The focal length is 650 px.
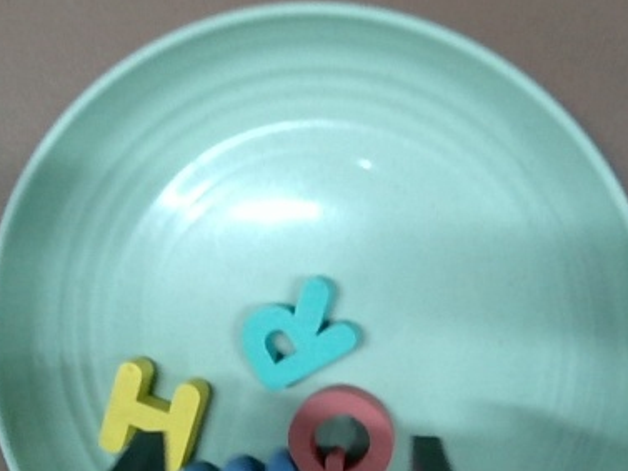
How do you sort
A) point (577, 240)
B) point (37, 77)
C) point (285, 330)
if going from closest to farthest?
point (577, 240) < point (285, 330) < point (37, 77)

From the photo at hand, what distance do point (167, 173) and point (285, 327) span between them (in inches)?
2.47

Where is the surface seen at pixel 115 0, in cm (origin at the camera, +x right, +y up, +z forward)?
(-6.7, 8.0, 22.0)

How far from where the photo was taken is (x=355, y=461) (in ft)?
0.664

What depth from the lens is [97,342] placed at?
0.216 m

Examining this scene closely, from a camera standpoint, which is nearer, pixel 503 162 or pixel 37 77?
pixel 503 162

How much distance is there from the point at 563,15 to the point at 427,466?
0.142 metres

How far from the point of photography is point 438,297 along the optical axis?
0.200 metres

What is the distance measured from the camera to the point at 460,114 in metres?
0.189

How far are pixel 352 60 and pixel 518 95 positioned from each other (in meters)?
0.050

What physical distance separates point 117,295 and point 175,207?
0.116 ft

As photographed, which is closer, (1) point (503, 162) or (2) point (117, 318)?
(1) point (503, 162)

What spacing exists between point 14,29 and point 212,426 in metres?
0.154

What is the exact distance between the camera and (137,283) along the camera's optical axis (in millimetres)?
215

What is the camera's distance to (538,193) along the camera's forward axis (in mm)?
186

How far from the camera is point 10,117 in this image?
0.228 metres

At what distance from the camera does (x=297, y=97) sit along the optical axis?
0.202 meters

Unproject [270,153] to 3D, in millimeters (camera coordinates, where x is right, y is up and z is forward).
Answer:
(-14, 26, 207)

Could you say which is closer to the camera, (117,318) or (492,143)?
(492,143)

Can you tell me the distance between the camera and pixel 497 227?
194 millimetres

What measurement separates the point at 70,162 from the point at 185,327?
6.4 cm

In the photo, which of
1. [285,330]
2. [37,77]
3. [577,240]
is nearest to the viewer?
[577,240]

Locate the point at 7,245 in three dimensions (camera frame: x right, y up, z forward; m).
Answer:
(-0.095, -0.003, 0.201)
